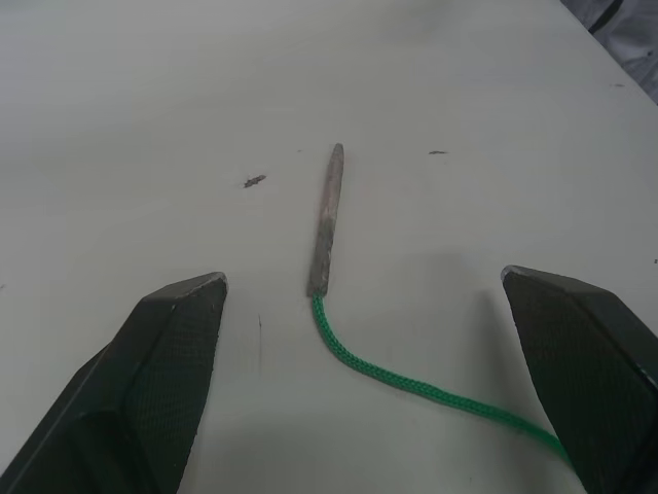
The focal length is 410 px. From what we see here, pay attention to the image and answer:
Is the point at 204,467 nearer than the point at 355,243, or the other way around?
the point at 204,467

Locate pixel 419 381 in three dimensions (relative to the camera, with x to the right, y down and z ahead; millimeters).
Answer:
(21, 31, 94)

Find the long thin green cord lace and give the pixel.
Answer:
[412, 383]

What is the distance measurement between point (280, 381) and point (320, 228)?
0.142 feet

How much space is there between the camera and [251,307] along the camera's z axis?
10.2cm

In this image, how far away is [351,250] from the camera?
4.54 inches

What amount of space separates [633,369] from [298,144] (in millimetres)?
110

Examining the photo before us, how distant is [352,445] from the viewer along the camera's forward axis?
0.087m

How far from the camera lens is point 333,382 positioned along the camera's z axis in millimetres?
93

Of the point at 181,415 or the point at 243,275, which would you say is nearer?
the point at 181,415

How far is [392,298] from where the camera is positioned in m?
0.107

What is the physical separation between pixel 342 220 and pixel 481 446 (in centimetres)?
6.8

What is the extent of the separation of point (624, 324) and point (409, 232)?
6.3 cm

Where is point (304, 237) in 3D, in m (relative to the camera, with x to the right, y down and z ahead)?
(-0.007, -0.002, 0.116)

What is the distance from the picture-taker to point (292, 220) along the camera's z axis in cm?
12.0

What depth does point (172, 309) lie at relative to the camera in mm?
71

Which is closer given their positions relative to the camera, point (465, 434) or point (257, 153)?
point (465, 434)

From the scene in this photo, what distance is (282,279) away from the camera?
0.354ft
